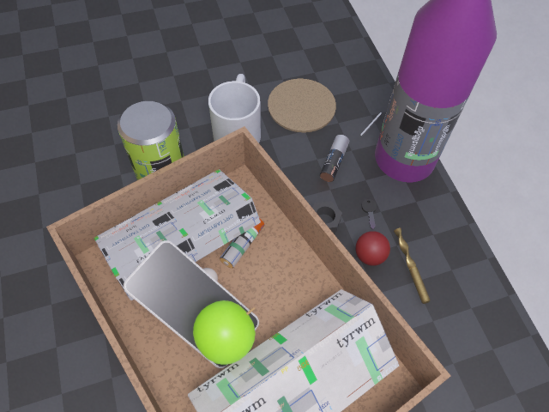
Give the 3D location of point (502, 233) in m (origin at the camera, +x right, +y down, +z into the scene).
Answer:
(0.634, 0.078, 1.430)

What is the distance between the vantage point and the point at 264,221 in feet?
2.248

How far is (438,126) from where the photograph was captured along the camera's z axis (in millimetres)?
618

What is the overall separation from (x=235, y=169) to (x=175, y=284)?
0.688ft

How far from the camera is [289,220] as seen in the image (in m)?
0.684

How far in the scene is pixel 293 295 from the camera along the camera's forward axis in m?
0.634

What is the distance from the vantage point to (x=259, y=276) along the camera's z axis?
64.6 centimetres

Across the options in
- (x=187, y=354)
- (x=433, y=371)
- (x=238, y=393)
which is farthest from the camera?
(x=187, y=354)

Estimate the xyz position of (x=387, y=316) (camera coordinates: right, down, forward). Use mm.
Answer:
(122, 119, 562)

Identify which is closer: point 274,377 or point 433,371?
point 274,377

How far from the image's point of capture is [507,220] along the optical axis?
145.2cm

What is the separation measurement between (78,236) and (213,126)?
0.222 m

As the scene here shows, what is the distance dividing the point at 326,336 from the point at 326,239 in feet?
0.426

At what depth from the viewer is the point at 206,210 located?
617mm

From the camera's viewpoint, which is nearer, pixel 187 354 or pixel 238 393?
pixel 238 393

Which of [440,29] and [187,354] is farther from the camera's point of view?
[187,354]

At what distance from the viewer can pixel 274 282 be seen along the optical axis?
25.26 inches

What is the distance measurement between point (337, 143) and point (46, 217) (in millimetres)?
395

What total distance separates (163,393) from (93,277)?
0.166 m

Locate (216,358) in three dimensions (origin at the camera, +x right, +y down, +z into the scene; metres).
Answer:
(-0.056, 0.149, 0.517)

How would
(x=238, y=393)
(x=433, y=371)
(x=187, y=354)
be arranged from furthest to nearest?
(x=187, y=354) → (x=433, y=371) → (x=238, y=393)

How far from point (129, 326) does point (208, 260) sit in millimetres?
119

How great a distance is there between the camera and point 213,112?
2.238 ft
